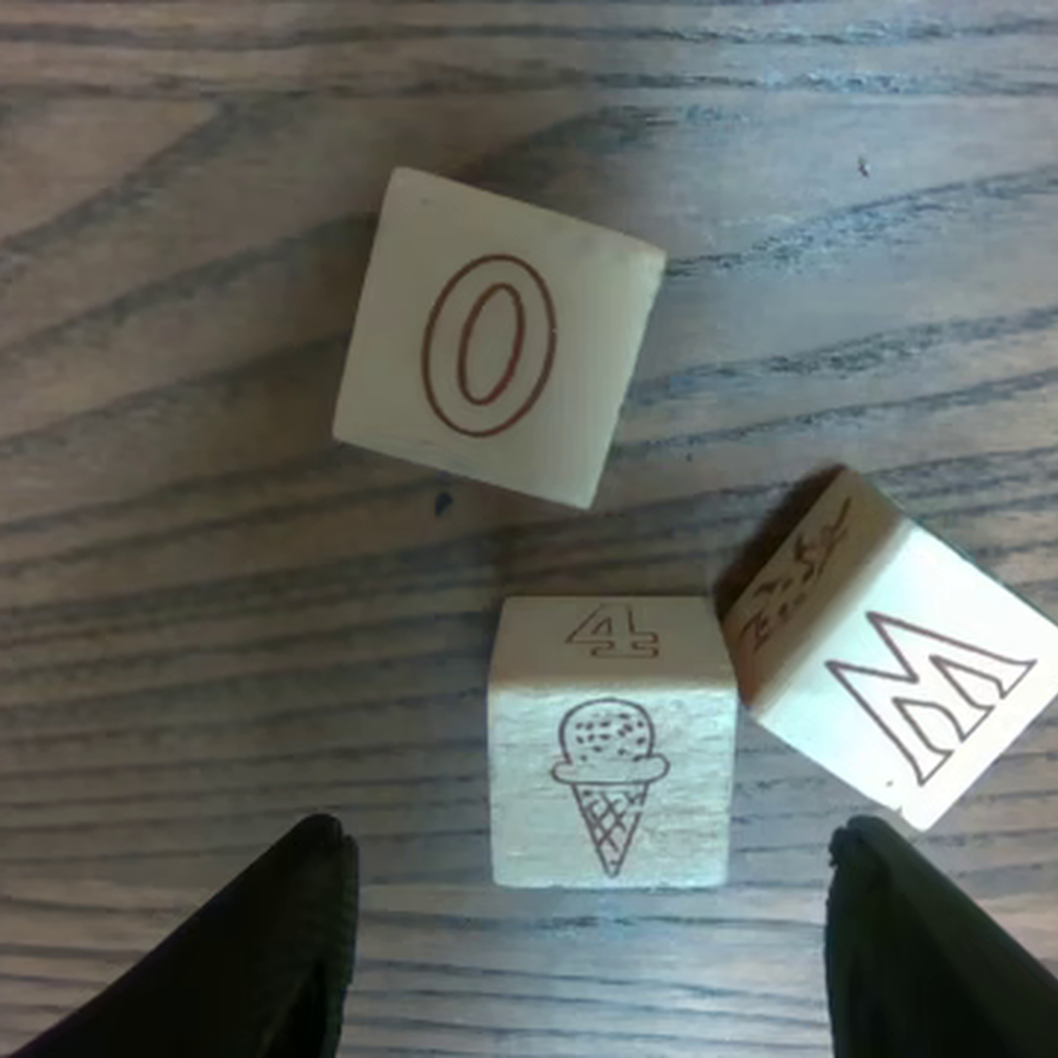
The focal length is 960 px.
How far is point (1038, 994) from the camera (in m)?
0.062
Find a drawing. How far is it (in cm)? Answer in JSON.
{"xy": [612, 765], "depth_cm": 11.6}
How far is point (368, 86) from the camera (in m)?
0.123
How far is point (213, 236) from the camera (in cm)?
12.8
